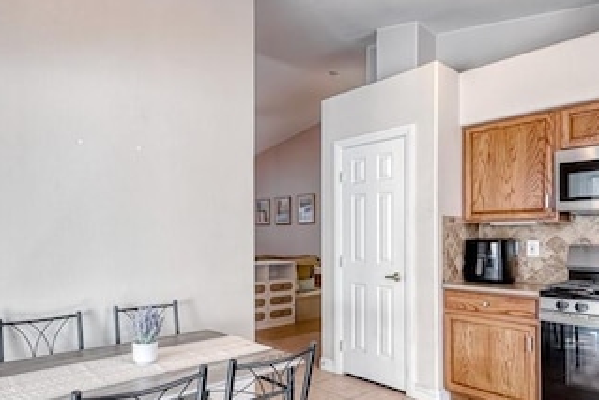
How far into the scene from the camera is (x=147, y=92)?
2466 millimetres

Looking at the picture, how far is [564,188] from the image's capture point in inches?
132

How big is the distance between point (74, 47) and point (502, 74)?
2899 mm

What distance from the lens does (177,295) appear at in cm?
250

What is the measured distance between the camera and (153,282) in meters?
2.39

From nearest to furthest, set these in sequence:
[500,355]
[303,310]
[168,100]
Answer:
[168,100] → [500,355] → [303,310]

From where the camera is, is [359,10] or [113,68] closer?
[113,68]

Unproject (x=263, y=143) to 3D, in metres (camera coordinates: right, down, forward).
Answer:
(-0.78, -1.03, 8.92)

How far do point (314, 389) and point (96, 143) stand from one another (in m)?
2.53

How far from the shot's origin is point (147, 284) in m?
2.36

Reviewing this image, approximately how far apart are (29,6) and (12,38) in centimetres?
18

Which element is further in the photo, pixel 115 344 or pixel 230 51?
pixel 230 51

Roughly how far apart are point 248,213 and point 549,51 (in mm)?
2295

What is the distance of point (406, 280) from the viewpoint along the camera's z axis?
11.8ft

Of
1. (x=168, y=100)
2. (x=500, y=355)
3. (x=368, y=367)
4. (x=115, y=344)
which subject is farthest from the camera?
(x=368, y=367)

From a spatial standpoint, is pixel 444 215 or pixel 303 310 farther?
pixel 303 310

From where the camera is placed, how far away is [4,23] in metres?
1.93

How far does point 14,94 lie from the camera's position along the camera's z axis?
6.33 feet

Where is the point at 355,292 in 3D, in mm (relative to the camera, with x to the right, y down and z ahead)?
(441, 804, 3920)

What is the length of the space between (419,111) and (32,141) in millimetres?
2655

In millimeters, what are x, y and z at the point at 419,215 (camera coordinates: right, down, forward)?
(849, 137, 3554)

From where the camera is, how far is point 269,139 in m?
8.78

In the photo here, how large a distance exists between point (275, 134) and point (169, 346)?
266 inches
